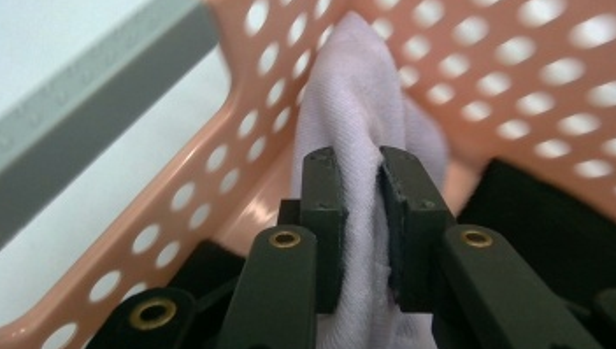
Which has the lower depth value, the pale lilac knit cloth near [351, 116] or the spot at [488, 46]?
pale lilac knit cloth near [351, 116]
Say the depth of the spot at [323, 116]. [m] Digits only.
0.102
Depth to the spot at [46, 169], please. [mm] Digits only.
73
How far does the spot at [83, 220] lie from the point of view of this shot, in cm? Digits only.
16.0
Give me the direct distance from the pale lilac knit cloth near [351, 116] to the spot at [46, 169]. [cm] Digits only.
6.5
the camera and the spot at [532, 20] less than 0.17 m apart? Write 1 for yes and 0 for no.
1
